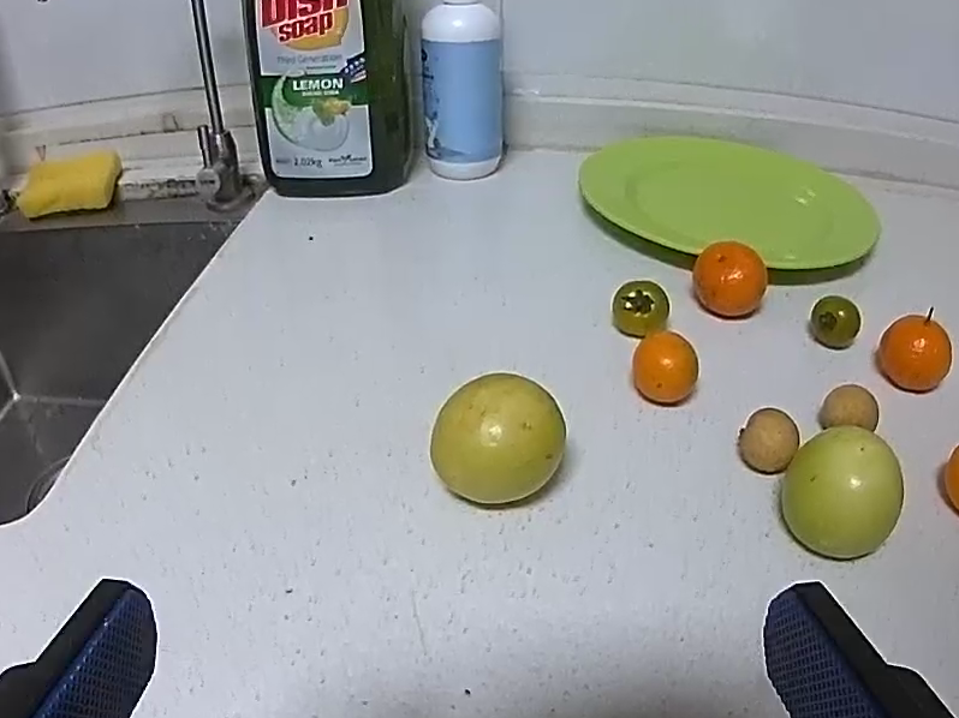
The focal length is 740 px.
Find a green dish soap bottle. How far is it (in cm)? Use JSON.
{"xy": [332, 73], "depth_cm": 47.3}
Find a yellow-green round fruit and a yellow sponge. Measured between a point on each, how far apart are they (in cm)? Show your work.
Yellow-green round fruit: at (499, 436), depth: about 26.4 cm
Yellow sponge: at (84, 181), depth: about 57.8 cm
Gap in the image plane: about 39.7 cm
Depth gap = 57.8 - 26.4 = 31.4 cm
Distance = sqrt(gap in the image plane^2 + depth gap^2) = sqrt(39.7^2 + 31.4^2) = 50.6 cm
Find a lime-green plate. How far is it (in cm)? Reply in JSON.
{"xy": [679, 192], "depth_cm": 52.0}
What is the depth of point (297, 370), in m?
0.363
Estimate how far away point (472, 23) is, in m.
0.483
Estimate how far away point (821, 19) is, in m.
0.518
